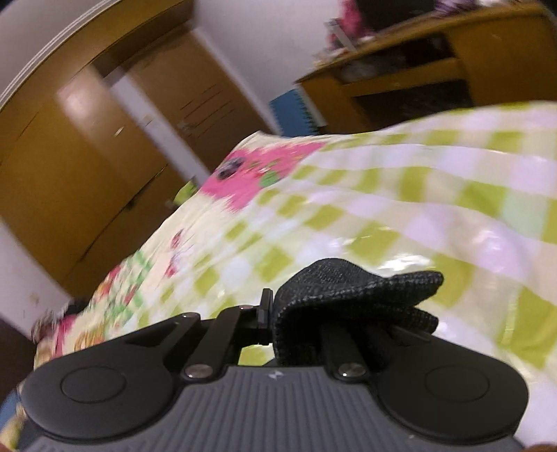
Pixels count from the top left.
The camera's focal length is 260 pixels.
1. Which of these is closer to the viewer: the spot at pixel (143, 354) or the spot at pixel (310, 19)?
(A) the spot at pixel (310, 19)
(B) the spot at pixel (143, 354)
B
2. Is the separation between the spot at pixel (232, 300) and the camera under 30 centimeters?
(A) Yes
(B) No
B
3. what is distance of the spot at pixel (209, 144) to the camera
(A) 479.8 centimeters
(B) 1532.4 centimeters
(C) 268.5 centimeters
(D) 857.5 centimeters
C
